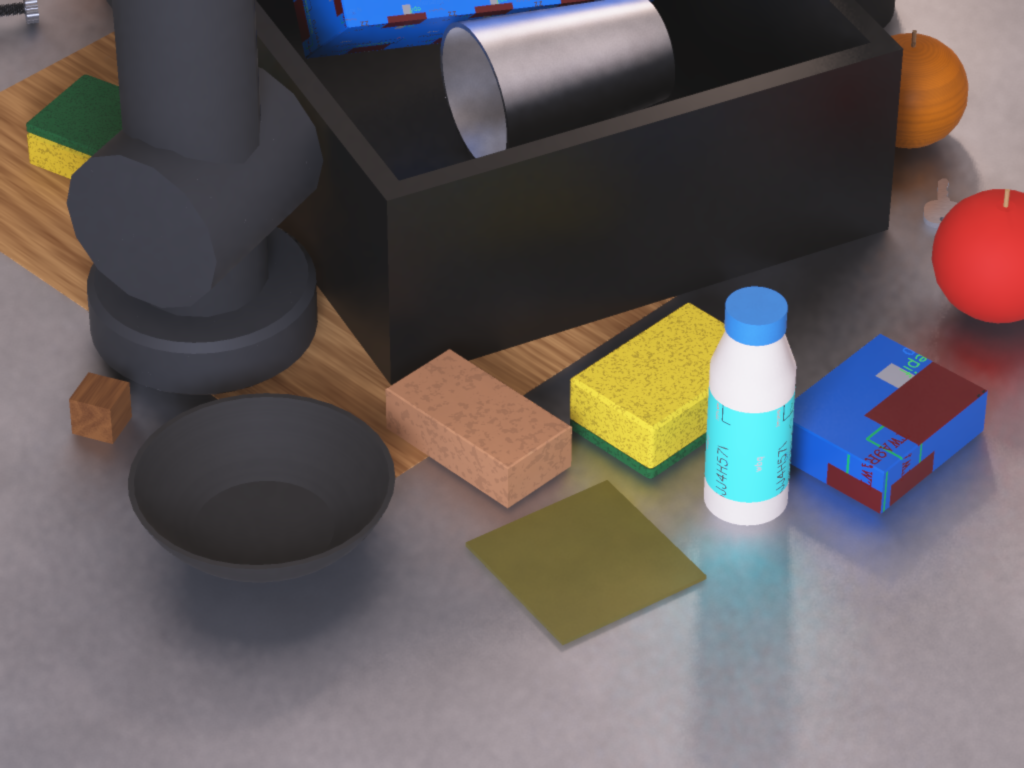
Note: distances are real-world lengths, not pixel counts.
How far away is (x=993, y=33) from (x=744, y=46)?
0.551 feet

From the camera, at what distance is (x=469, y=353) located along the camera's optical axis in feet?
6.743

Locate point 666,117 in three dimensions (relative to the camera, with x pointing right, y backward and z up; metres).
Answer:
(0.079, -2.021, 0.137)

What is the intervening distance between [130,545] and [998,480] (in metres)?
0.438

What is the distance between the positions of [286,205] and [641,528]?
25.1 cm

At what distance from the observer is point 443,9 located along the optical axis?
2.145 metres

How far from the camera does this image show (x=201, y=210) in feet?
6.416

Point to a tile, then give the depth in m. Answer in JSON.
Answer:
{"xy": [585, 562], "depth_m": 1.936}

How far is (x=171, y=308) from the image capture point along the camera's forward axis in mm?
2030

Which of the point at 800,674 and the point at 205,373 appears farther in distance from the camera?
the point at 205,373

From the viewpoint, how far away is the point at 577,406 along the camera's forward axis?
6.567 ft

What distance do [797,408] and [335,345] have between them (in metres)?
0.253

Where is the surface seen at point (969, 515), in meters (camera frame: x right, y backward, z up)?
(0.229, -1.967, -0.066)

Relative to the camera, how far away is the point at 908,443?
6.450 feet

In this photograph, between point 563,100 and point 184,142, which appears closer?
point 184,142

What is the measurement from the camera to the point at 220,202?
1966mm

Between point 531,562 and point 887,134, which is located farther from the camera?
point 887,134

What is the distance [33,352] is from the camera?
206.3 centimetres

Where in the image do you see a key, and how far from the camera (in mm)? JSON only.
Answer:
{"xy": [938, 205], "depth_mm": 2159}
